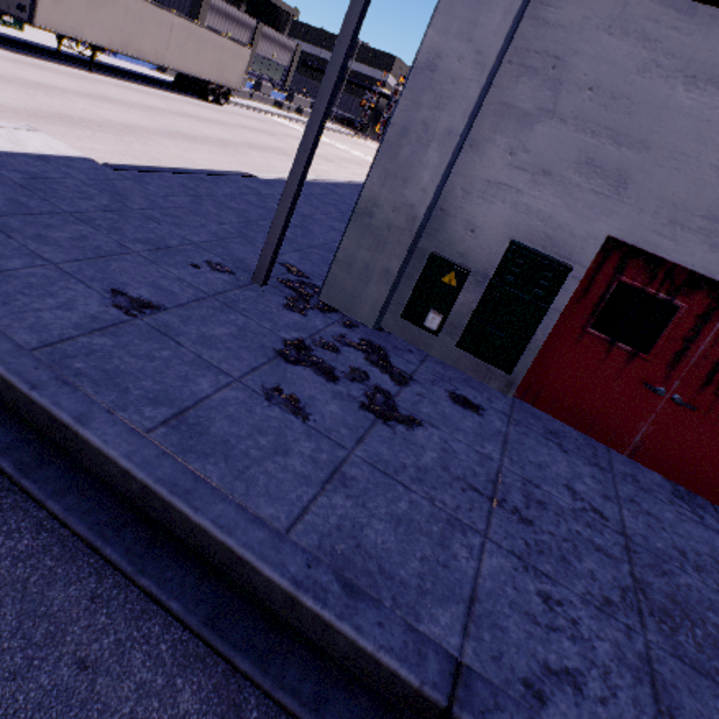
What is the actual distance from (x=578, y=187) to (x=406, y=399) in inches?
128

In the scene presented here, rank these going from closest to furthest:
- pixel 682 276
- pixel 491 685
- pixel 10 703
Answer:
pixel 10 703 < pixel 491 685 < pixel 682 276

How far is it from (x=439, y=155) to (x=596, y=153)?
1791 millimetres

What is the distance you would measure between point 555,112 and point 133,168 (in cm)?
781

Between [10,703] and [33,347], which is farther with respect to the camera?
[33,347]

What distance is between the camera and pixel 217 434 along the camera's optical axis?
164 inches

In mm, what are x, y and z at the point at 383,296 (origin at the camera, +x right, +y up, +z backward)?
(305, 916, -7271)

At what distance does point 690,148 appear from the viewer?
5.82 m

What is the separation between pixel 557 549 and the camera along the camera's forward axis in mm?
4813

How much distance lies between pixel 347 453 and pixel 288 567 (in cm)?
142

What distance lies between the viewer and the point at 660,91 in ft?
18.8

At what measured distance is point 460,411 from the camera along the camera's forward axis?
634 centimetres

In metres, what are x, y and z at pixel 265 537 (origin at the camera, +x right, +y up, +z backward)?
(-0.62, -1.12, -3.50)

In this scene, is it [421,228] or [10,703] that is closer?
[10,703]

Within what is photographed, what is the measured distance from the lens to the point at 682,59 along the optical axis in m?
5.59

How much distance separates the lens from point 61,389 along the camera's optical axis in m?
3.80

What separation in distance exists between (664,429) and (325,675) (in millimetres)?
5487

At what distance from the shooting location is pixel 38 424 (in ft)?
12.1

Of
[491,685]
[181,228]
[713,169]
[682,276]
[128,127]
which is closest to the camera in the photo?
[491,685]

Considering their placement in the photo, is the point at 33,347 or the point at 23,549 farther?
the point at 33,347

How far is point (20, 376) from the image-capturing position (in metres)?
3.73

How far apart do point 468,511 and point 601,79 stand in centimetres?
494

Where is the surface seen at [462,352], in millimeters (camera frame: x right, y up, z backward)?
(1368, 153, -7355)
